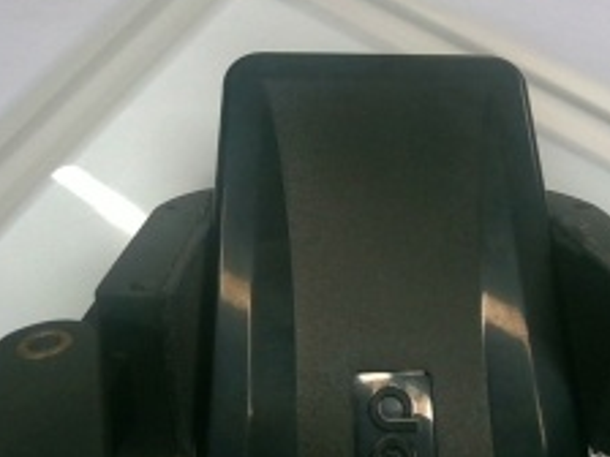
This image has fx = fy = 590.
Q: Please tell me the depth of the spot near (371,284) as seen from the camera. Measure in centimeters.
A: 7.7
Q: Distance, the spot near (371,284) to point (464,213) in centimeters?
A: 1.6
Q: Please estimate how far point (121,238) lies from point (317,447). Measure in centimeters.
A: 6.5
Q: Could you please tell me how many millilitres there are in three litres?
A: 3,000 millilitres
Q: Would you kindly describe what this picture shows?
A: A dark object with rounded corners and raised lettering is seen close up between black gripper parts, with a pale surface with raised edges behind it.
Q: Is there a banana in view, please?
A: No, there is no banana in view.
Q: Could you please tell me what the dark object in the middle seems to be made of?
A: It seems to be made of plastic.
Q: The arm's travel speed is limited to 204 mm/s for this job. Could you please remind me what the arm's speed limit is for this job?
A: The arm's speed limit is 204 mm/s.
